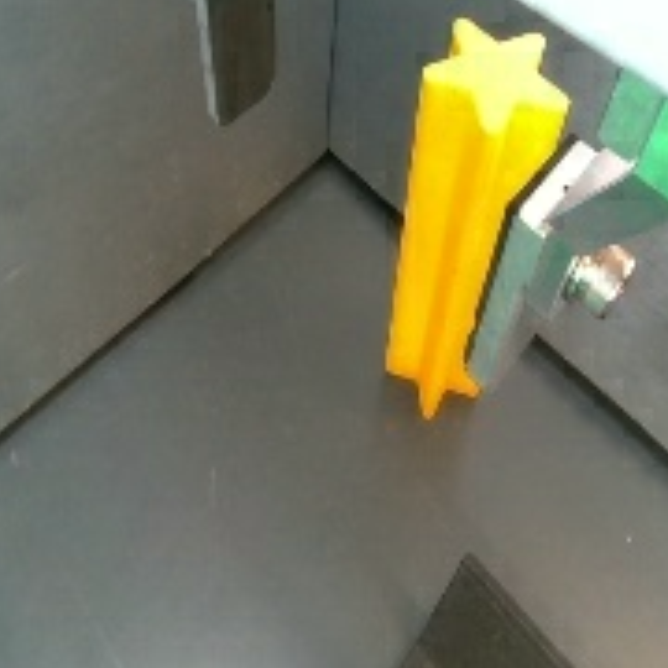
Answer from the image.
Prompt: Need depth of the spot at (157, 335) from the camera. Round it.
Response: 34 centimetres.

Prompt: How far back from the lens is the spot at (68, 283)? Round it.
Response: 32 centimetres.

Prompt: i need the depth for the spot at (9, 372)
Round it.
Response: 30 centimetres.

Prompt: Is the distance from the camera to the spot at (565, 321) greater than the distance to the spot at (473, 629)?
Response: Yes.

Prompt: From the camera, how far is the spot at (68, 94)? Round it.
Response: 31 centimetres.

